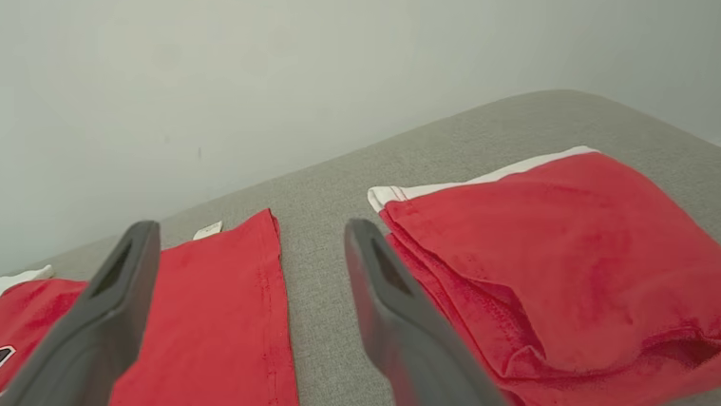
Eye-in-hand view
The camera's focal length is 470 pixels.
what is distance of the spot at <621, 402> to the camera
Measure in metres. It's about 0.207 metres away.
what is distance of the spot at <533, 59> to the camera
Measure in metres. It's about 0.658 metres away.
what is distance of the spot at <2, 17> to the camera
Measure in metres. It's about 0.463 metres away.
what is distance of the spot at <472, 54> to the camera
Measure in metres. It's about 0.634 metres away.
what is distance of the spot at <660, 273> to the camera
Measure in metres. It's about 0.249 metres away.
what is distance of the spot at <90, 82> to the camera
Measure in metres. It's about 0.524 metres away.
